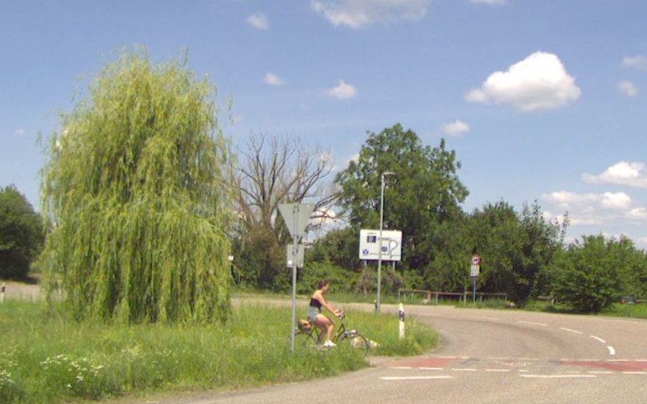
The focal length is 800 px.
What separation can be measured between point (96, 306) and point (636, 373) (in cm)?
1621

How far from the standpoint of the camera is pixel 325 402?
10.7 m

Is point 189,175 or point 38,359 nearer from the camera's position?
point 38,359

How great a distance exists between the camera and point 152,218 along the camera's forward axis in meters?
25.5

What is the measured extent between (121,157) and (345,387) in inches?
660

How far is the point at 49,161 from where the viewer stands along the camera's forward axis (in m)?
28.0

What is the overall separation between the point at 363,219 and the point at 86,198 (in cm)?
4588

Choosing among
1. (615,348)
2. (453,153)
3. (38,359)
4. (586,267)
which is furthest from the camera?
(453,153)

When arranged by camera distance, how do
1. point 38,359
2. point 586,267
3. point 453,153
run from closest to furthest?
point 38,359 < point 586,267 < point 453,153

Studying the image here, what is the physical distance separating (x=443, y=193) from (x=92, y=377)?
63.9m

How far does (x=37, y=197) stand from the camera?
28.7 metres

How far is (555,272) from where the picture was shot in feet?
152

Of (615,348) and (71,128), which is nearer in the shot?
(615,348)

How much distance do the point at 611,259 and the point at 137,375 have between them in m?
37.3

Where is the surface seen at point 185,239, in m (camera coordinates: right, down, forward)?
(-4.66, 1.21, 26.56)

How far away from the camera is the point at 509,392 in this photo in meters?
12.3

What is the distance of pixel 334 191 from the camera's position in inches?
2793

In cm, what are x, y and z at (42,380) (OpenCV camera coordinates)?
(-369, 225, 1011)

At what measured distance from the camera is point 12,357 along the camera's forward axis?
10.7 metres

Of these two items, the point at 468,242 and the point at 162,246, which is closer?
the point at 162,246

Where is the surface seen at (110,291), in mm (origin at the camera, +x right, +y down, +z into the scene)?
(-7136, 2866, 26149)

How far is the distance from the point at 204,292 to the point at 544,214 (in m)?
28.8

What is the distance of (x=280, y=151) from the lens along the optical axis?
77.6m
